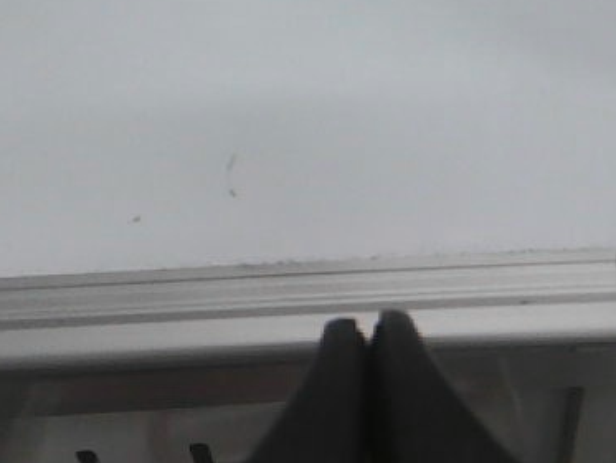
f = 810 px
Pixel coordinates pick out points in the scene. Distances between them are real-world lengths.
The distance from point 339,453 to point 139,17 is 14.1 centimeters.
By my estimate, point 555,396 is 23.1 centimeters from the camera.
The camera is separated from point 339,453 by 8.1 centimeters.
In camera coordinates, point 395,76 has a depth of 18.5 centimeters.
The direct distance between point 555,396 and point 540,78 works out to 9.7 centimeters.
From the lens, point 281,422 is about 8.7 centimeters away.
